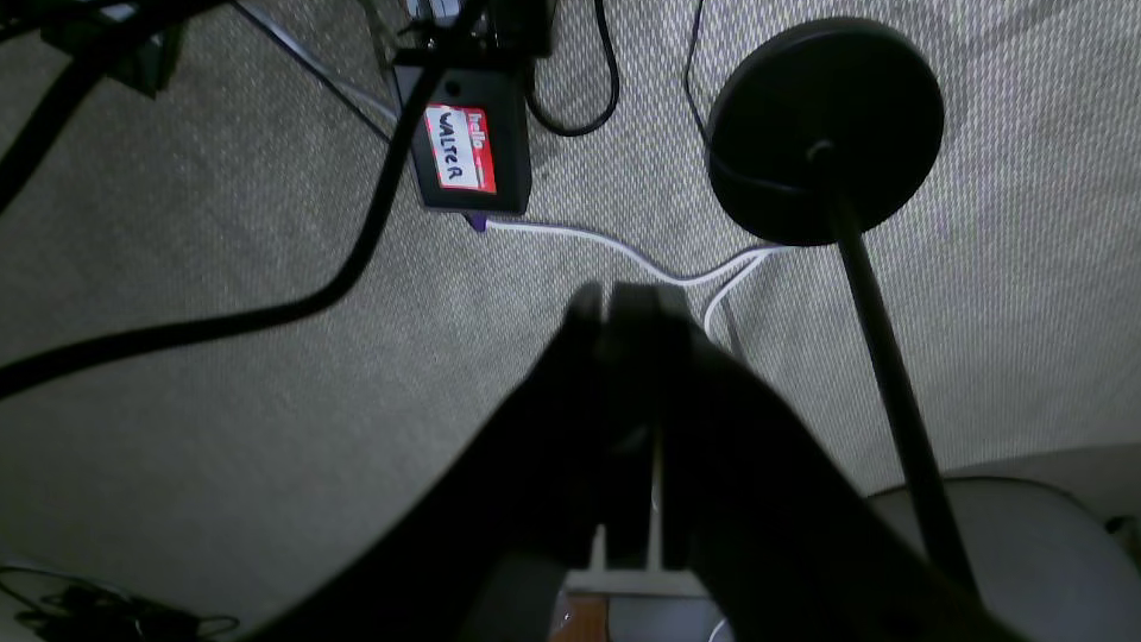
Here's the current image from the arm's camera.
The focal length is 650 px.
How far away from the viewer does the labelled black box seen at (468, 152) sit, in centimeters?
Roughly 57.0 centimeters.

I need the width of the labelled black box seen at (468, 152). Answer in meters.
Roughly 0.098 meters.

